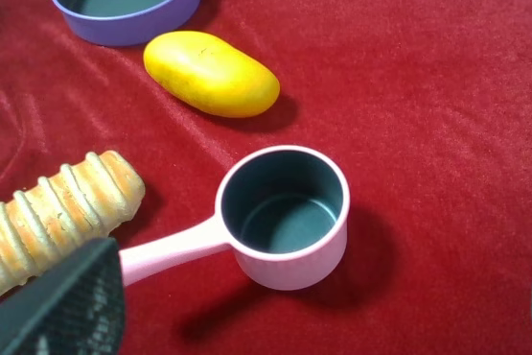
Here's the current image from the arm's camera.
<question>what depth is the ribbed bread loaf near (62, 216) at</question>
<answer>Its depth is about 40.4cm.</answer>
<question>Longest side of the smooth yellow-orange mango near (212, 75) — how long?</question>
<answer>11.4cm or so.</answer>
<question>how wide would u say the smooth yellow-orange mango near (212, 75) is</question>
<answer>Roughly 6.0cm.</answer>
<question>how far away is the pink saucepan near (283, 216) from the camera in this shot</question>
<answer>43.1cm from the camera.</answer>
